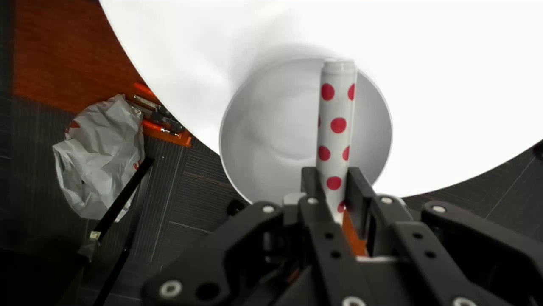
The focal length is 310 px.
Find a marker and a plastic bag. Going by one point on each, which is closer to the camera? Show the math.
Marker: at (337, 123), depth ≈ 15.2 cm
Plastic bag: at (102, 157), depth ≈ 89.7 cm
Comparison: 15.2 < 89.7
Answer: marker
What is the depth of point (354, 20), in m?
0.321
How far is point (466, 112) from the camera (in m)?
0.375
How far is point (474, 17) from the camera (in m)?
0.325
